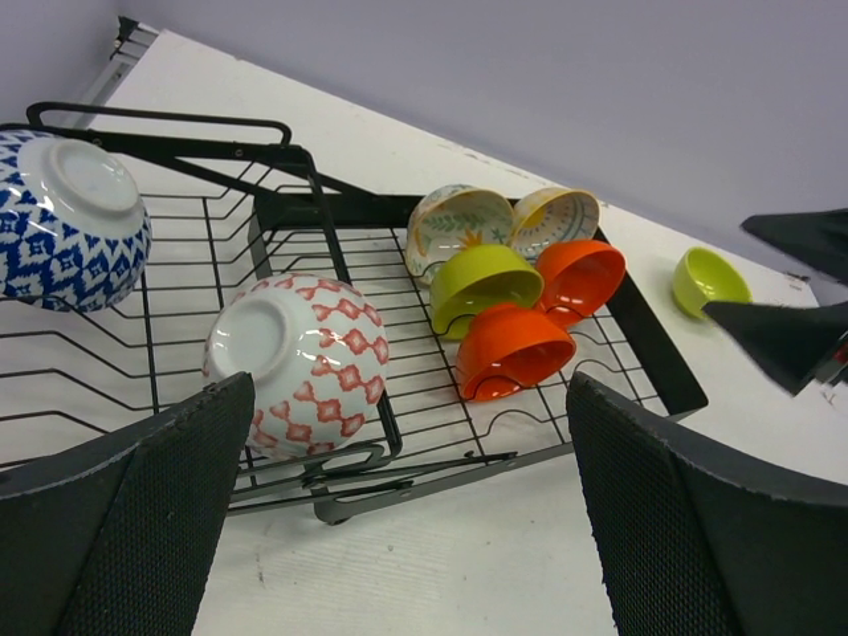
Prompt: How far are the tips of the gripper jaws from the orange bowl @ <513, 347> (inches)? Leave out the unit.
Response: 10.9

Prompt: How far are the tips of the gripper jaws from the dish rack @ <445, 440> (inches)? Leave out the unit.
Response: 12.5

Prompt: How far are the tips of the gripper jaws from the blue-white bowl @ <74, 221> (inches)? Leave out the unit.
Response: 9.1

